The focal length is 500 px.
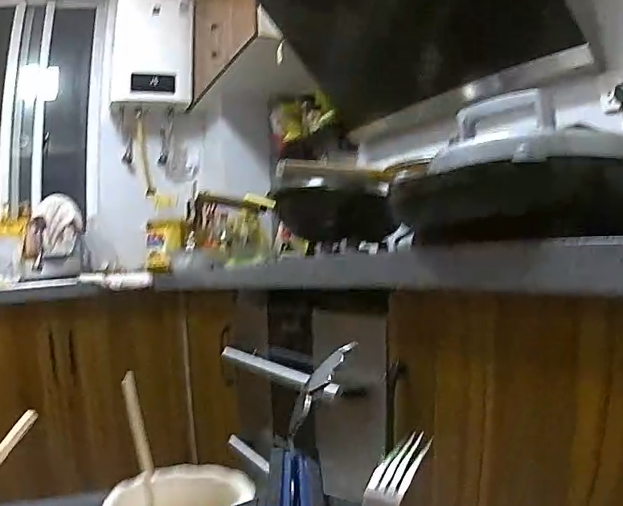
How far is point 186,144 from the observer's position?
2.151 meters

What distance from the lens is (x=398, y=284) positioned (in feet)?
1.913

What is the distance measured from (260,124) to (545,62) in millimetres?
1354

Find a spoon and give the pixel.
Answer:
(320, 381)

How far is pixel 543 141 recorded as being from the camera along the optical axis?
1.400ft

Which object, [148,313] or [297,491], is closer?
[297,491]

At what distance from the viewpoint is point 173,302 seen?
1573 mm

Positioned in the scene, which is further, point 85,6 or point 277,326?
point 85,6

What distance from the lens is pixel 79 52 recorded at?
2114 mm

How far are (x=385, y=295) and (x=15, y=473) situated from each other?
4.427ft

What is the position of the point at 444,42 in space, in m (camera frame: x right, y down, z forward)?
(0.323, -0.526, 1.107)

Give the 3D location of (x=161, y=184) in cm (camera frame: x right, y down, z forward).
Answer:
(-64.6, -31.4, 208.5)

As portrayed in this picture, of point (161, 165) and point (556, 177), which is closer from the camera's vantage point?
point (556, 177)

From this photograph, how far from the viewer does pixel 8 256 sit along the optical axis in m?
1.727

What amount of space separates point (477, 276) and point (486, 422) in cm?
15.7

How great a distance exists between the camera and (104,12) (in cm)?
214.2

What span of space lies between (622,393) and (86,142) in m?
2.277

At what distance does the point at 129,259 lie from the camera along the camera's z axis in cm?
198.1
